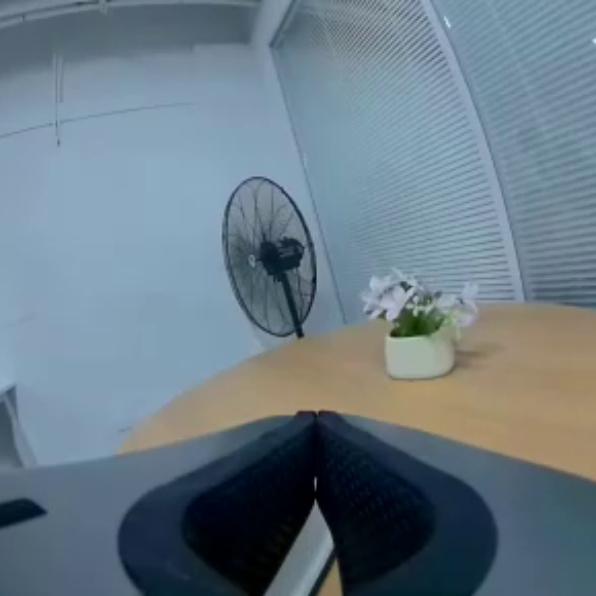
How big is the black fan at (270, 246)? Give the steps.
Actual size ≈ 75.5 cm
Edges: (270, 181), (270, 333)
Apparent size = 333 − 181 = 152 px
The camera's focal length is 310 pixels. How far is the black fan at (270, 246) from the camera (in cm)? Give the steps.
Distance = focal length × actual size ÷ apparent size = 310 × 75.5 ÷ 152 = 154.0 cm
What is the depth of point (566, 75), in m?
0.56
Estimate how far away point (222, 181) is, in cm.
177.7
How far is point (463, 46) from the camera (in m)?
0.76
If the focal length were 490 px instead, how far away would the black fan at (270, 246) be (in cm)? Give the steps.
Distance = focal length × actual size ÷ apparent size = 490 × 75.5 ÷ 152 = 243.4 cm
